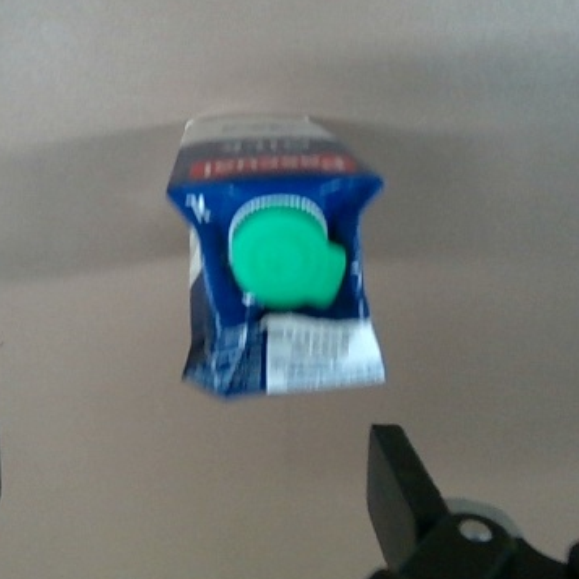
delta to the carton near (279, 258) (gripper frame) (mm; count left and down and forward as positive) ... (-28, -46, 45)
